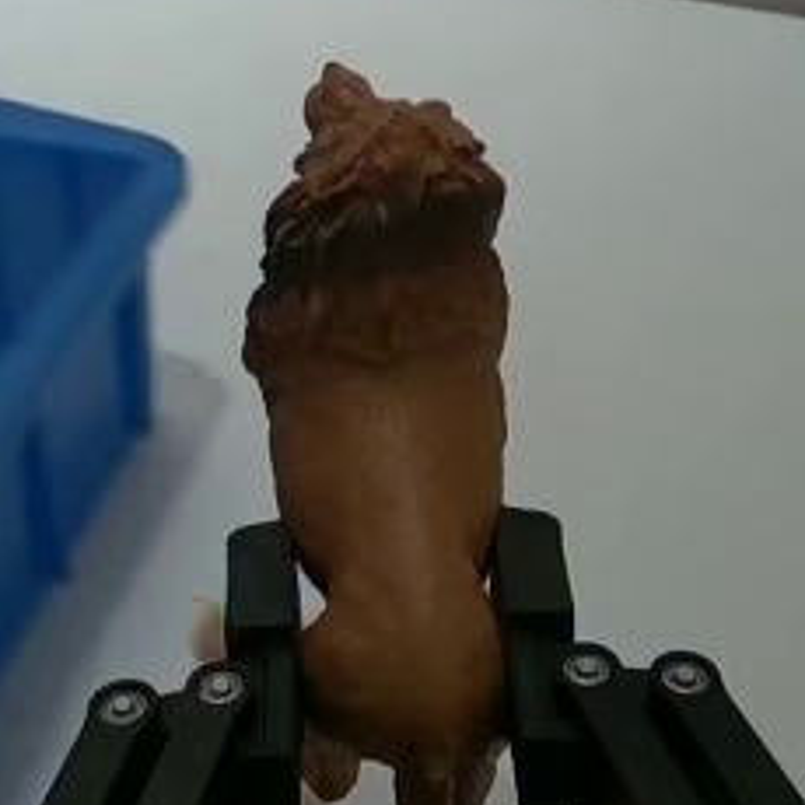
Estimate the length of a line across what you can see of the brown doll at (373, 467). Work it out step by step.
True size ≈ 7.7 cm
Endpoints: (368, 760), (380, 95)
Size in pixels = √((380 − 368)² + (760 − 95)²) = 665 px
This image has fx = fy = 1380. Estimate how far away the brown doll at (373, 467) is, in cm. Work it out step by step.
Distance from the camera = focal length × true size ÷ size in pixels = 1380 × 7.7 ÷ 665 = 16.0 cm
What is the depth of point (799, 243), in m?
0.411
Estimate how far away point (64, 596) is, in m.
0.296
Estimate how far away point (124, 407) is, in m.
0.321
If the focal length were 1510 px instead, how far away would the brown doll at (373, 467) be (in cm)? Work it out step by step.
Distance from the camera = focal length × true size ÷ size in pixels = 1510 × 7.7 ÷ 665 = 17.5 cm
